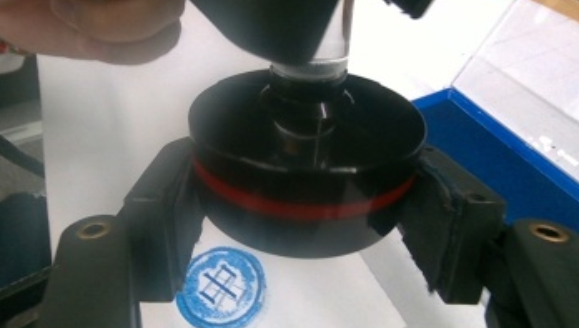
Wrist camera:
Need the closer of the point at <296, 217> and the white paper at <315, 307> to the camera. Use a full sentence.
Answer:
Of the two, the point at <296, 217> and the white paper at <315, 307>, the one nearest the camera is the point at <296, 217>.
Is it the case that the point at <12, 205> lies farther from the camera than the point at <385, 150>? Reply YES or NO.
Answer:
YES
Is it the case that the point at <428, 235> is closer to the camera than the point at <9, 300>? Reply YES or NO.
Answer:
NO
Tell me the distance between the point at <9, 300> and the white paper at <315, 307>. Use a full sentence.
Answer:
The actual distance between the point at <9, 300> and the white paper at <315, 307> is close to 13.9 centimetres.
